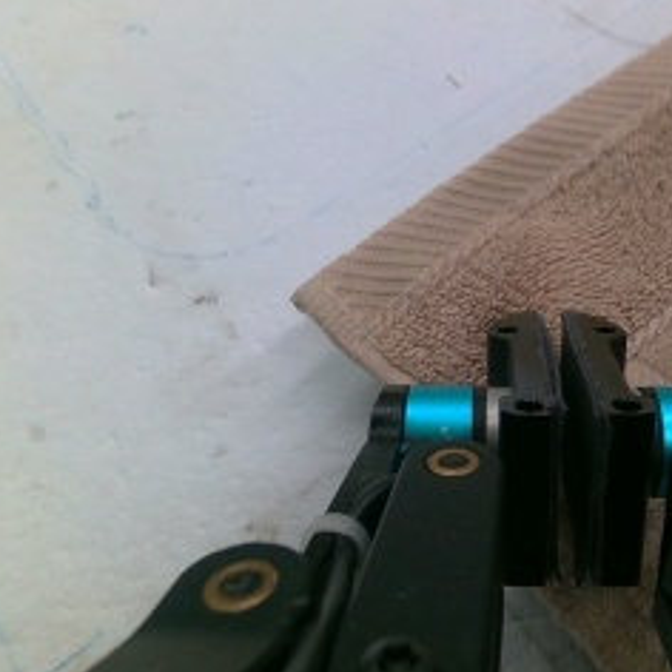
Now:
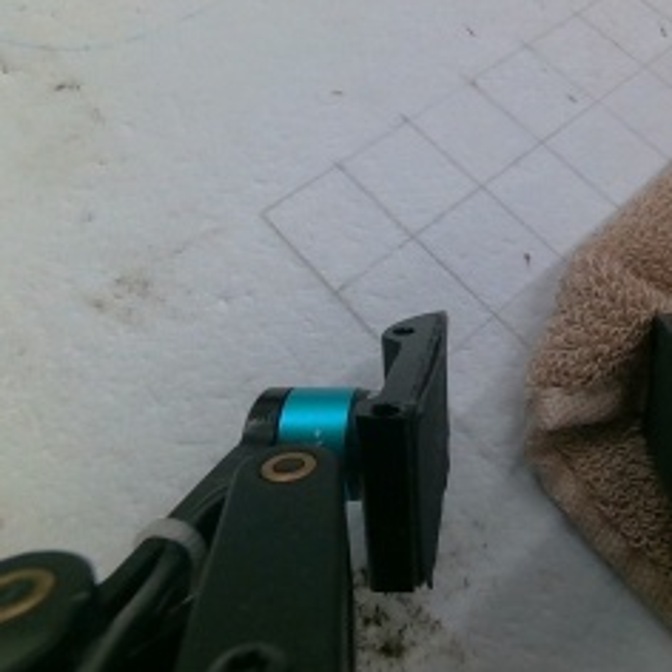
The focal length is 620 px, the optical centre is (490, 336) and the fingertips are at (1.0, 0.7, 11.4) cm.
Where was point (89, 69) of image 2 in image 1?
[225, 278]
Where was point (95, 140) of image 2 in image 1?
[229, 360]
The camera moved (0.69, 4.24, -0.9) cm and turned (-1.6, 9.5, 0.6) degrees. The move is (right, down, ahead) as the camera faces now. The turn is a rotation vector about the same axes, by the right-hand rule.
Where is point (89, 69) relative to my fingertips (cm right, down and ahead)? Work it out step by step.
Same point in image 1: (225, 278)
Lens distortion: small
Without the rotation = (225, 278) rotated by (1.6, -9.5, -0.6) degrees = (91, 258)
Parallax in y = 258 − 69 = 189 px
Pixels from centre = 258 − 336 = -78 px
Depth = (focal length × move down − pixels from centre × move ahead) ÷ parallax = (620 × 4.24 − (-78) × (-0.9)) ÷ 189 = (2628.8 − 70.2) ÷ 189 = 2558.6 ÷ 189 = 13.5 cm
Right of the camera = (x − centre x) × depth ÷ focal length = (89 − 490) × 13.5 ÷ 620 = -8.7 cm
Down from the camera = (y − centre y) × depth ÷ focal length = (69 − 336) × 13.5 ÷ 620 = -5.8 cm
Offset = (right, down, depth) − fingertips = (-8.7, -5.8, 13.5) − (1.0, 0.7, 11.4) = (-9.7, -6.5, 2.1) cm
Would the fingertips close on that exact spot? no
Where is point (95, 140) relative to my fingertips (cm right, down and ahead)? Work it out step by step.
Same point in image 1: (229, 360)
Lens distortion: small
Without the rotation = (229, 360) rotated by (1.6, -9.5, -0.6) degrees = (98, 348)
Parallax in y = 348 − 140 = 208 px
Pixels from centre = 348 − 336 = 12 px
Depth = (focal length × move down − pixels from centre × move ahead) ÷ parallax = (620 × 4.24 − 12 × (-0.9)) ÷ 208 = (2628.8 − (-10.8)) ÷ 208 = 2639.6 ÷ 208 = 12.7 cm
Right of the camera = (x − centre x) × depth ÷ focal length = (95 − 490) × 12.7 ÷ 620 = -8.1 cm
Down from the camera = (y − centre y) × depth ÷ focal length = (140 − 336) × 12.7 ÷ 620 = -4.0 cm
Offset = (right, down, depth) − fingertips = (-8.1, -4.0, 12.7) − (1.0, 0.7, 11.4) = (-9.1, -4.7, 1.3) cm
Would the fingertips close on that exact spot? no
